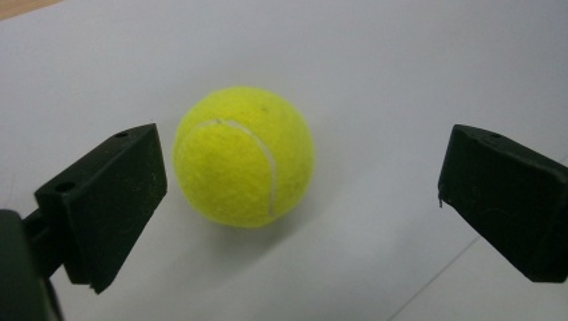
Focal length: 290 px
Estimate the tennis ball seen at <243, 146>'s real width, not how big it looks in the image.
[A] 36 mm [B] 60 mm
B
